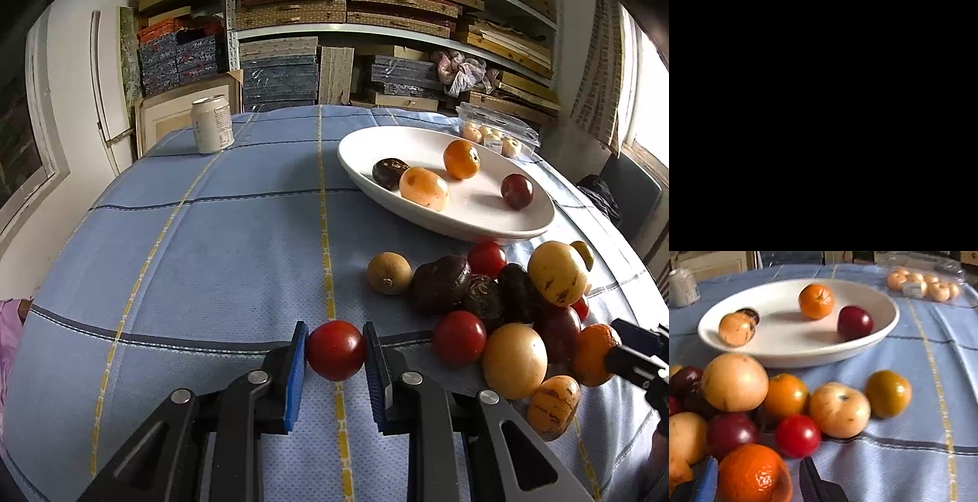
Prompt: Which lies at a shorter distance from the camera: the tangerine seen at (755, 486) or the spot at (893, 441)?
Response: tangerine seen at (755, 486)

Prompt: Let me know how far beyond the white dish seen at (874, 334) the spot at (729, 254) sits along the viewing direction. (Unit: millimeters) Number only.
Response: 1014

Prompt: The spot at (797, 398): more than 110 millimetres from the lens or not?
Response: Yep

